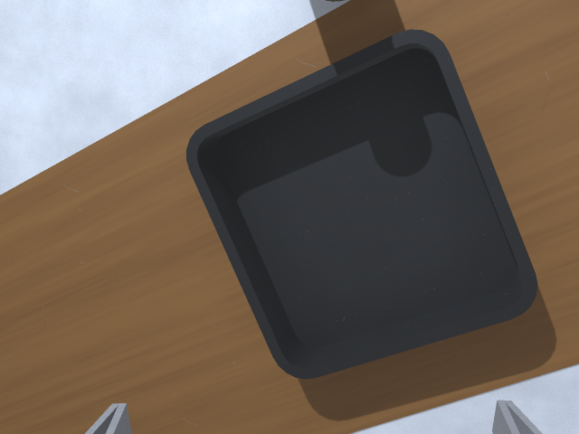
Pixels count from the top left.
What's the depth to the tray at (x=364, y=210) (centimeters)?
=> roughly 33.2 cm
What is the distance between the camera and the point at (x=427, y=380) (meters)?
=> roughly 0.346 m
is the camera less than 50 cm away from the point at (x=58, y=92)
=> yes
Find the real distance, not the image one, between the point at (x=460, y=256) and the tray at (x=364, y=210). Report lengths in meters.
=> roughly 0.061 m
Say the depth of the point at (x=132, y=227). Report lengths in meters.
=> roughly 0.379 m
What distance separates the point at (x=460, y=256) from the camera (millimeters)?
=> roughly 322 mm
